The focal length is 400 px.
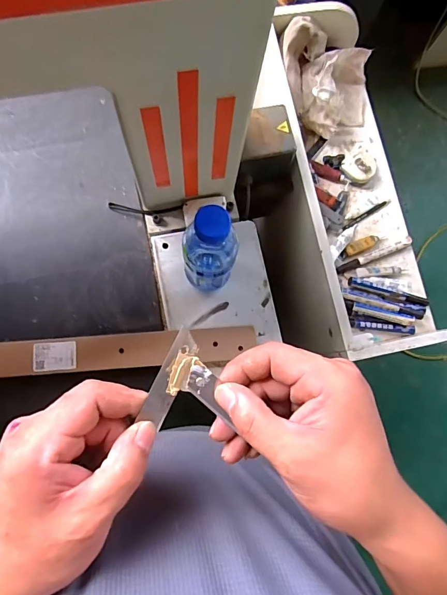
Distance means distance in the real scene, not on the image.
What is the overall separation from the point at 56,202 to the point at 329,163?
533 millimetres

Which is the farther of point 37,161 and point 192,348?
point 37,161

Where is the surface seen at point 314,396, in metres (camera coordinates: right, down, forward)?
(0.052, 0.057, 0.227)

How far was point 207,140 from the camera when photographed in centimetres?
48.4

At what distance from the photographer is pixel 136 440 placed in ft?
0.749

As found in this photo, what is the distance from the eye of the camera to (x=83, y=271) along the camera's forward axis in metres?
0.617

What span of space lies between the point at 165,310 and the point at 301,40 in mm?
553

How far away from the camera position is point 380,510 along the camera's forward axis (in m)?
0.219

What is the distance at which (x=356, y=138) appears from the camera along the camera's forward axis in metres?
0.837

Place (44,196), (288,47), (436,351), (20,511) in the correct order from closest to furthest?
1. (20,511)
2. (44,196)
3. (288,47)
4. (436,351)

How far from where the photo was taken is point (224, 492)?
0.289m

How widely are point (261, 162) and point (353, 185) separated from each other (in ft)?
0.841

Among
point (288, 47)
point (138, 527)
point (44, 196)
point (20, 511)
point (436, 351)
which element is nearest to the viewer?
point (20, 511)

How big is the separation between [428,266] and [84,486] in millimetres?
1583

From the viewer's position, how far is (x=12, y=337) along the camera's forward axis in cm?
60.3

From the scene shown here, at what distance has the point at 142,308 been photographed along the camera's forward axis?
2.029 ft

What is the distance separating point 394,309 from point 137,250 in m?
0.478

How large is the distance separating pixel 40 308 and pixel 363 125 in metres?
0.731

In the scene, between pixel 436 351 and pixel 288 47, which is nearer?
pixel 288 47

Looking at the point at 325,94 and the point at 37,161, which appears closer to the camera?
the point at 37,161

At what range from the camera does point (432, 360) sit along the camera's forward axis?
4.555ft

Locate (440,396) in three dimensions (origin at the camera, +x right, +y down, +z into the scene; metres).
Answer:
(0.757, 0.347, 1.387)

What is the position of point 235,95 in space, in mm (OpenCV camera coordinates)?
(12, -212, 418)
